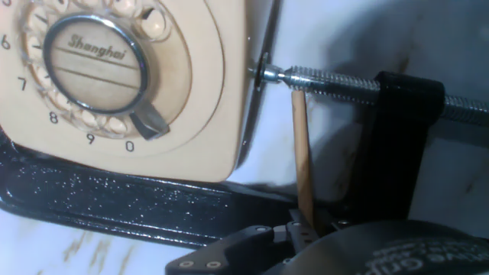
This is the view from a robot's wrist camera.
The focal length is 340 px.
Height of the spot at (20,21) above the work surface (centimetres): 8.1
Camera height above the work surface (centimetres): 23.7
